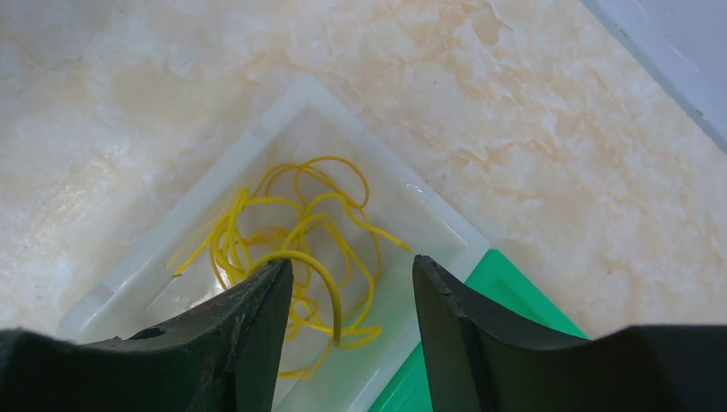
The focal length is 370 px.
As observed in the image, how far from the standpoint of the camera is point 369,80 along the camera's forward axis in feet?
0.836

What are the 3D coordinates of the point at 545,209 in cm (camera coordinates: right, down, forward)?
(13.9, 0.1, 28.1)

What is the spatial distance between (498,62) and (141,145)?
254 millimetres

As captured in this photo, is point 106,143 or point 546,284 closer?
point 106,143

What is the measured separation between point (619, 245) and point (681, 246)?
66 mm

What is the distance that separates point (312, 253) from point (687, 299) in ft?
1.043

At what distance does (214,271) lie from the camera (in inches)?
8.58

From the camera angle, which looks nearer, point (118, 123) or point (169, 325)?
point (169, 325)

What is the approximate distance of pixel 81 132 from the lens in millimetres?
212

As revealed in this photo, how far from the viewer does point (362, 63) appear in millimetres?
254

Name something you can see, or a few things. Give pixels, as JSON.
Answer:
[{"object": "clear plastic bin", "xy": [429, 202]}]

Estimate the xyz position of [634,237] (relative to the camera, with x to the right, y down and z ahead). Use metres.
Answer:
(0.222, 0.023, 0.300)

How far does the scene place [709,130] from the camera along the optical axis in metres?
0.331

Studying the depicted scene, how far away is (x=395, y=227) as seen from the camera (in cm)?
21.4

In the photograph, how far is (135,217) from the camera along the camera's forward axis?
216mm

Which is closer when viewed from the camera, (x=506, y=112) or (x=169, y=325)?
(x=169, y=325)

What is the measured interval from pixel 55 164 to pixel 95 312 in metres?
0.119

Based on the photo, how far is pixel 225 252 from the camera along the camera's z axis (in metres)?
0.205
